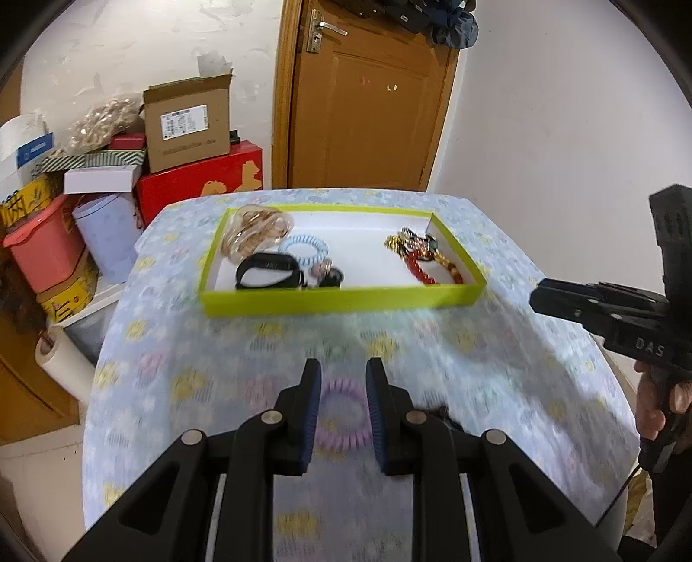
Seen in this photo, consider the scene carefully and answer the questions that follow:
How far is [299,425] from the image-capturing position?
2.95 inches

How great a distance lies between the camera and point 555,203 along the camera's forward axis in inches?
33.87

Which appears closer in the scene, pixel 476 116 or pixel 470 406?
pixel 470 406

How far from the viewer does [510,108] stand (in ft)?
2.76

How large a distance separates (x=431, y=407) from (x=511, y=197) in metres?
1.30

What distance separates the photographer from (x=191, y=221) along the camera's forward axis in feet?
1.08

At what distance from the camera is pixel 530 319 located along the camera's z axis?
26.6cm

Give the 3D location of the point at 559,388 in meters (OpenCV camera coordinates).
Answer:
(0.228, 0.097, 0.198)

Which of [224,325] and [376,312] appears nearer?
[224,325]

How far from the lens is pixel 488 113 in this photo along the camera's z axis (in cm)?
95.8

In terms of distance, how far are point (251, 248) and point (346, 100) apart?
2.934 ft

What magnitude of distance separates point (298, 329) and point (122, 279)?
2.249 ft

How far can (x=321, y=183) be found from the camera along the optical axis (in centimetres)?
103.5

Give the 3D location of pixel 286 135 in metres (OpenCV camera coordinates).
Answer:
(-0.204, -0.587, 0.826)

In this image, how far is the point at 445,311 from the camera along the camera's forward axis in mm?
259

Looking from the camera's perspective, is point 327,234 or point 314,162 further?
point 314,162

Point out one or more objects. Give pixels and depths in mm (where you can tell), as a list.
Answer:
- paper roll [65, 368]
- purple coil tie [342, 415]
- wooden door [368, 108]: 886 mm
- pink bin [43, 247]
- blue coil tie [305, 249]
- green-rimmed white tray [342, 299]: 227 mm

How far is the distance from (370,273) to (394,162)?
111.1cm
